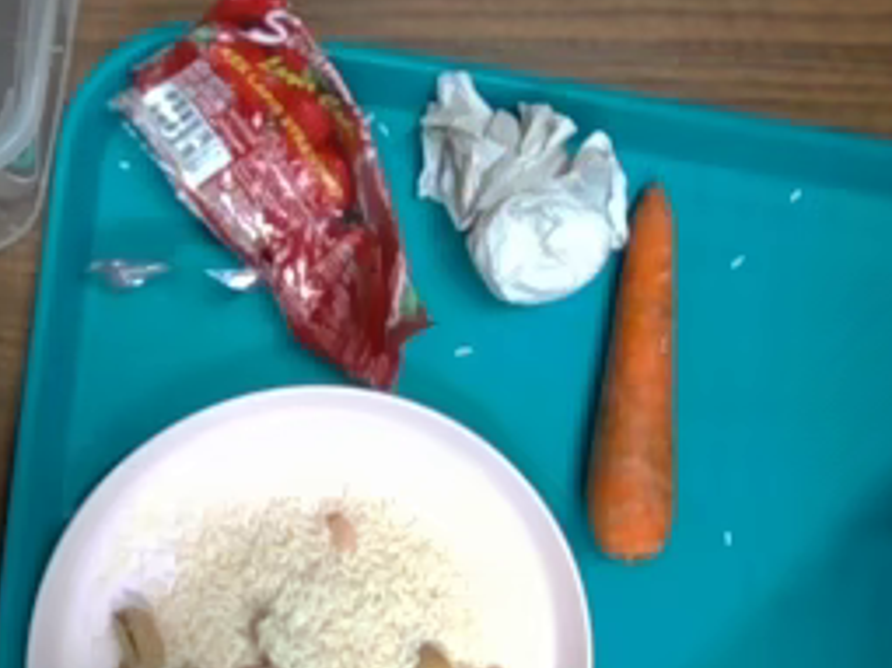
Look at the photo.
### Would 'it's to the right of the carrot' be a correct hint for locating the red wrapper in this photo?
no

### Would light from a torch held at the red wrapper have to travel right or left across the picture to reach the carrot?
right

